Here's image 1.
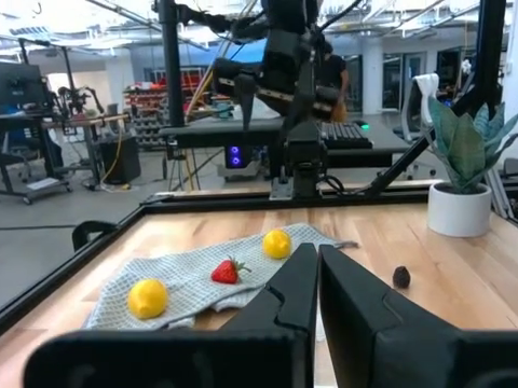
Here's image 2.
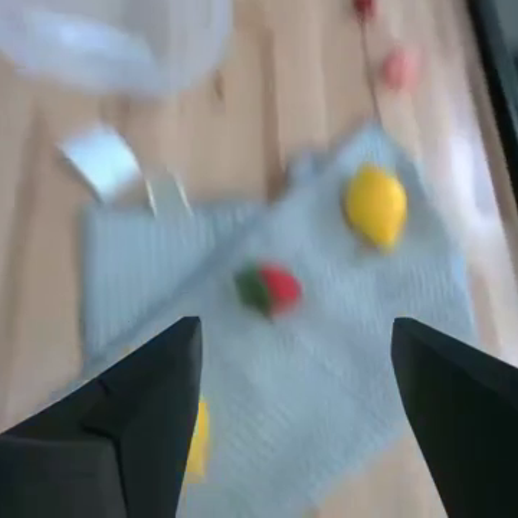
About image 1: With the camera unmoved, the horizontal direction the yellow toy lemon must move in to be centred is right.
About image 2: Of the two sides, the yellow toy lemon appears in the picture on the right.
